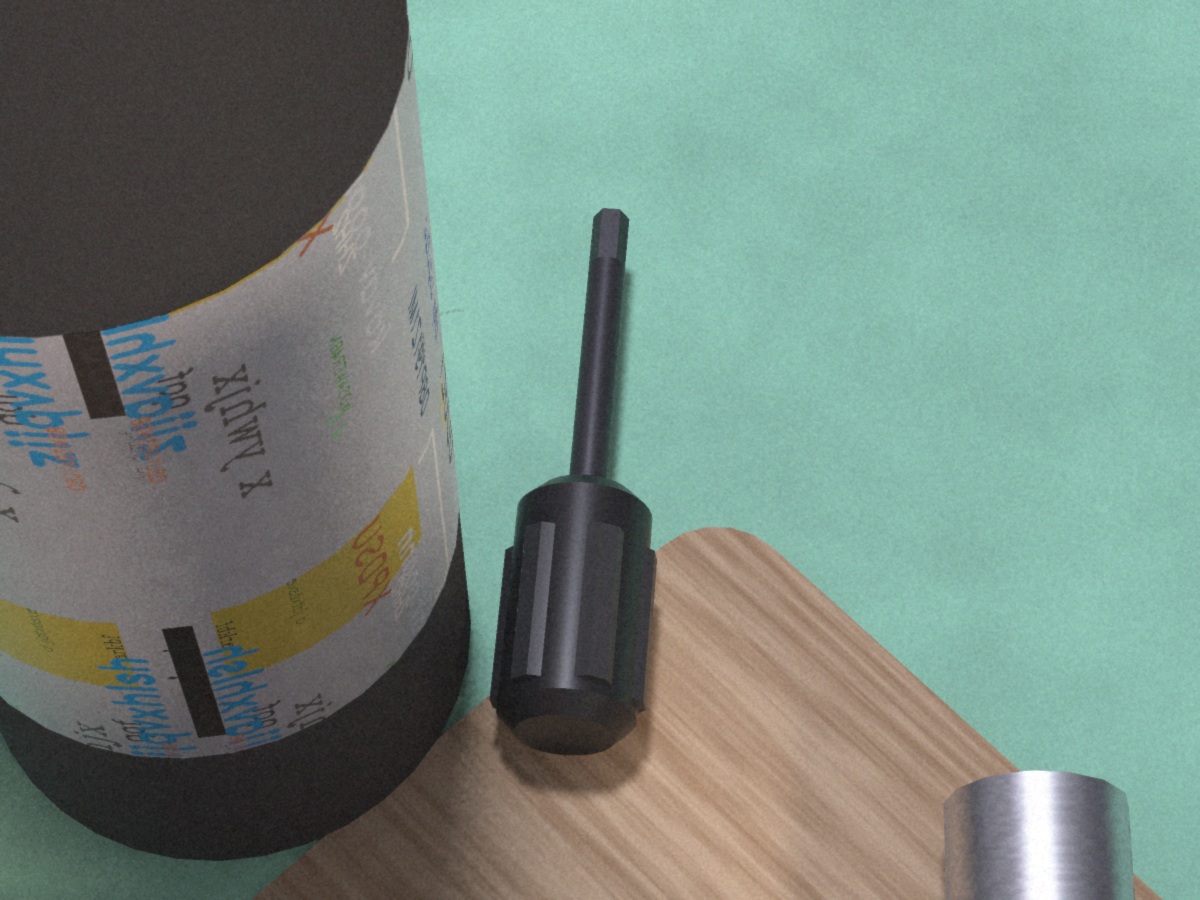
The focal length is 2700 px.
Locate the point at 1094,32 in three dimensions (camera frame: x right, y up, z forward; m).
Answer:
(0.088, 0.075, 0.482)

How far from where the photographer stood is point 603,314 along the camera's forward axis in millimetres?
435

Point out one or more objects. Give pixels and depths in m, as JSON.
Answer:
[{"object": "screwdriver", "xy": [580, 561], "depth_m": 0.405}]

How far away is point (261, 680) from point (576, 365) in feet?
0.368

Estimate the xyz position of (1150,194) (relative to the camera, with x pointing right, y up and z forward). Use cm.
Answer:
(9.5, 4.4, 46.5)

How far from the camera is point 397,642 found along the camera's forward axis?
0.373m

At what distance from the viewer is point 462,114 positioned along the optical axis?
47.4 centimetres

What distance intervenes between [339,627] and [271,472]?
48 millimetres

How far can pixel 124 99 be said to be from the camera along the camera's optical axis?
0.803ft

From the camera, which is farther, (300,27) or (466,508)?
(466,508)

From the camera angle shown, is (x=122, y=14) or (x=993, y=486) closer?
(x=122, y=14)

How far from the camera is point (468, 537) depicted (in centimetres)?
43.3

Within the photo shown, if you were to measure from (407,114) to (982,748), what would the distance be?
6.49 inches

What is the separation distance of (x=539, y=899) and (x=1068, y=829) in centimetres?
7.9

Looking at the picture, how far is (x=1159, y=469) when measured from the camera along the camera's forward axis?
439mm

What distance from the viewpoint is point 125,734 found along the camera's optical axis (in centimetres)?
36.4

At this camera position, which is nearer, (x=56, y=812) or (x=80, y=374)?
(x=80, y=374)

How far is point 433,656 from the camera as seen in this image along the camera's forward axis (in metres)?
0.392
